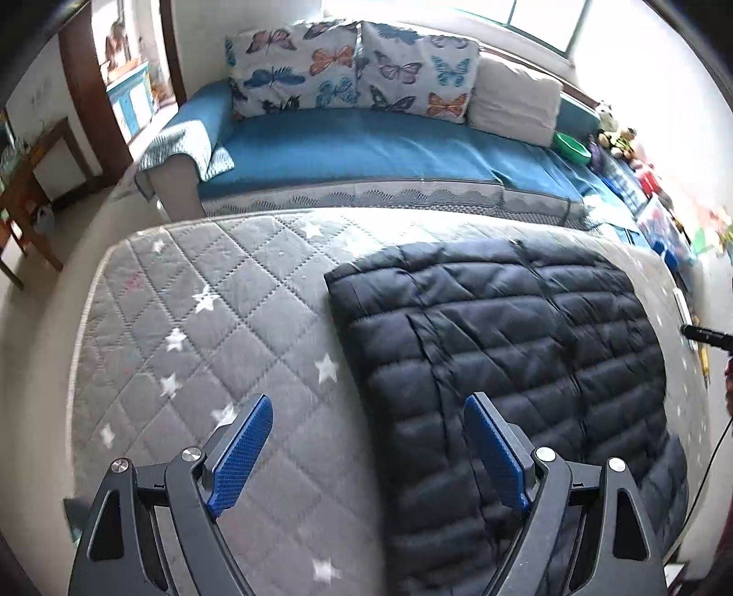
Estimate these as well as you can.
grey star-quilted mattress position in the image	(206, 321)
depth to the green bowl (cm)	123.3
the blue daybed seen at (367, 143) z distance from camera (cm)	100.9
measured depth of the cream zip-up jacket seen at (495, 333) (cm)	no cream zip-up jacket visible
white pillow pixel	(512, 101)
